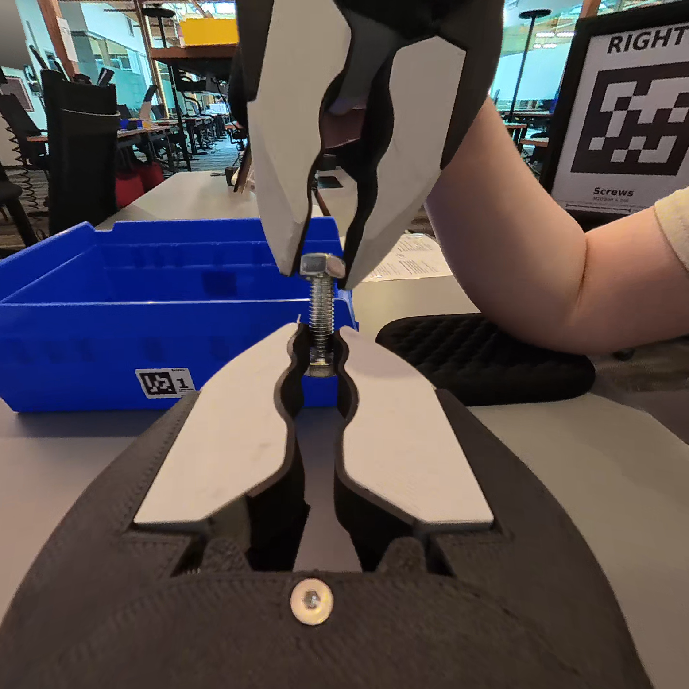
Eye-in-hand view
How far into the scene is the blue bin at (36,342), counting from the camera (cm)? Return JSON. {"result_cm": 22.8}
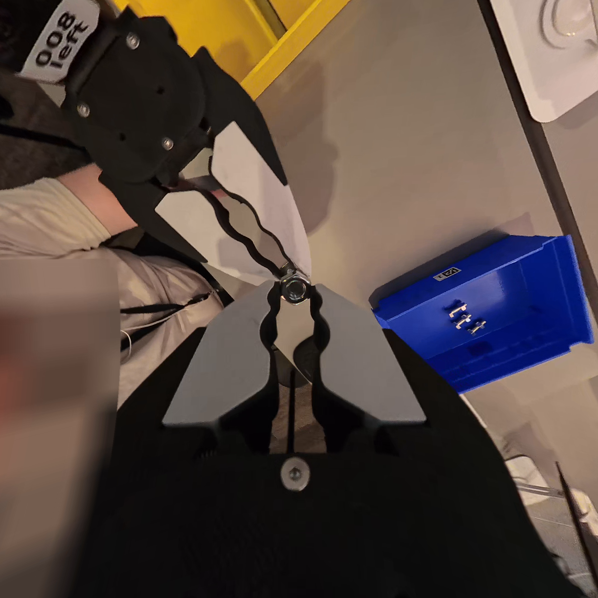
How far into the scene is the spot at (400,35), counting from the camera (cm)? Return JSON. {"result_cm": 36.0}
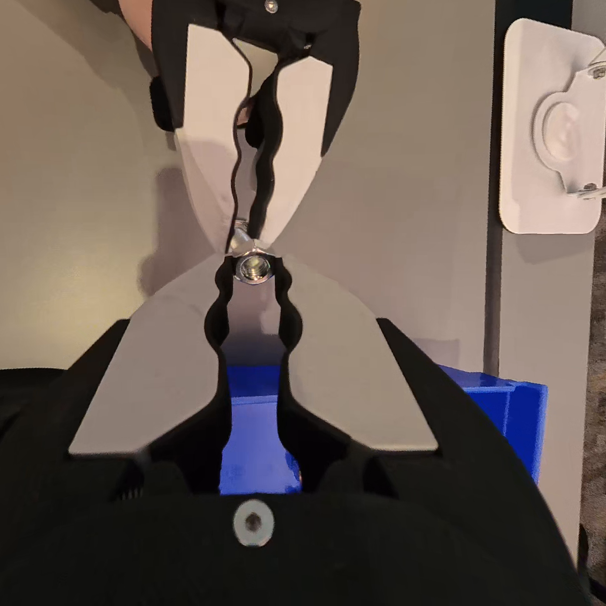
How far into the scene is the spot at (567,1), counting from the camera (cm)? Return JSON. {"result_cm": 41.5}
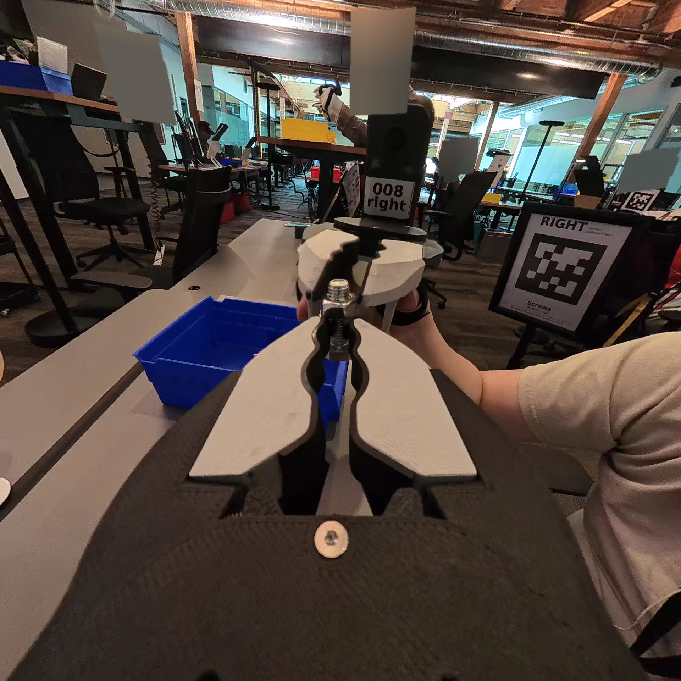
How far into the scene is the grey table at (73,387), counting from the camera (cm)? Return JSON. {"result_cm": 46.5}
